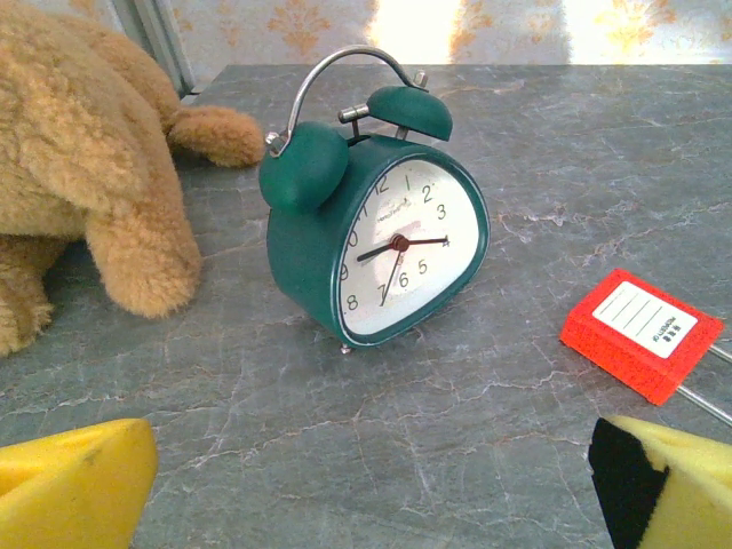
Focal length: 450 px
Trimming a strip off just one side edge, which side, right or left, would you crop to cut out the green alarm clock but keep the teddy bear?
right
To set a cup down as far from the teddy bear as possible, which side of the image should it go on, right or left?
right
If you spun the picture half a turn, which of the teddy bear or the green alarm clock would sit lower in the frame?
the teddy bear
